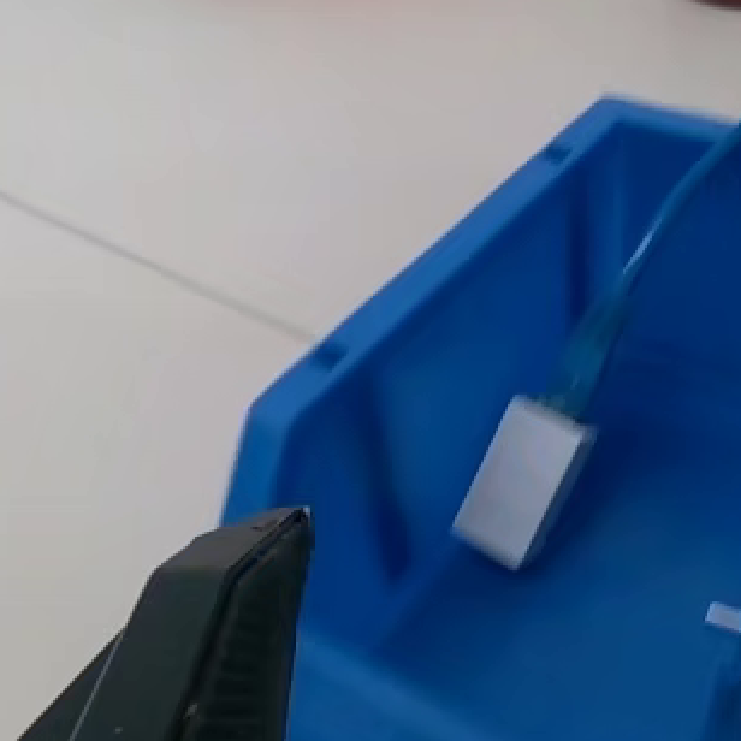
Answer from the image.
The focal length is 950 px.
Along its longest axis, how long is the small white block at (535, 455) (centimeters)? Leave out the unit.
3.8

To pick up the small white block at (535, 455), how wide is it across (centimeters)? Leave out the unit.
2.1

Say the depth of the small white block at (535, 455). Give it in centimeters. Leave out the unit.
22.6

